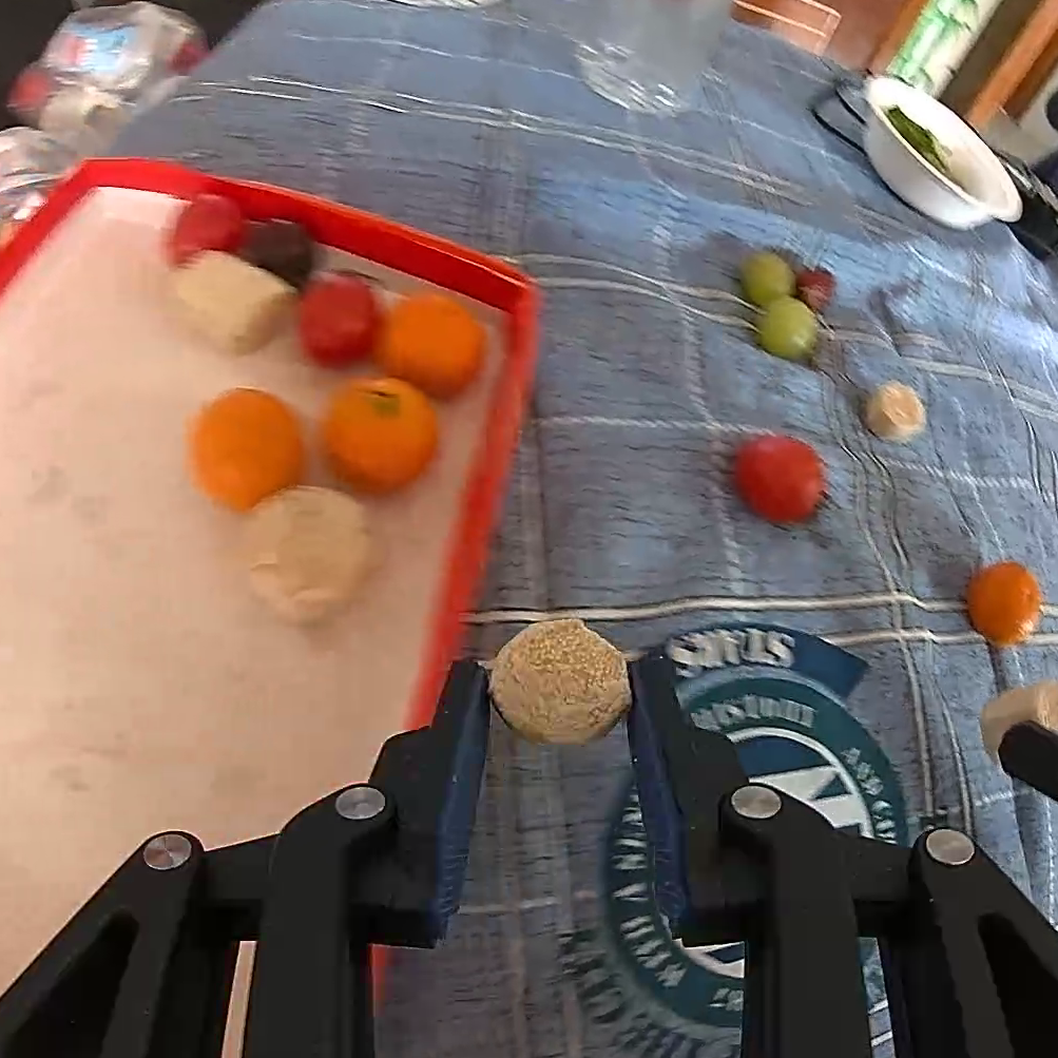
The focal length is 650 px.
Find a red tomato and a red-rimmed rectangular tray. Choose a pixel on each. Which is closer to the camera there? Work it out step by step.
Red tomato: pixel (777, 473), depth ≈ 22.0 cm
Red-rimmed rectangular tray: pixel (34, 668), depth ≈ 14.1 cm
Comparison: 14.1 < 22.0
Closer: red-rimmed rectangular tray
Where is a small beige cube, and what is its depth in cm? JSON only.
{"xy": [232, 302], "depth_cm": 18.5}
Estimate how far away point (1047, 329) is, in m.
0.357
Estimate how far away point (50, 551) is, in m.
0.156
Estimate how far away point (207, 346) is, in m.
0.200
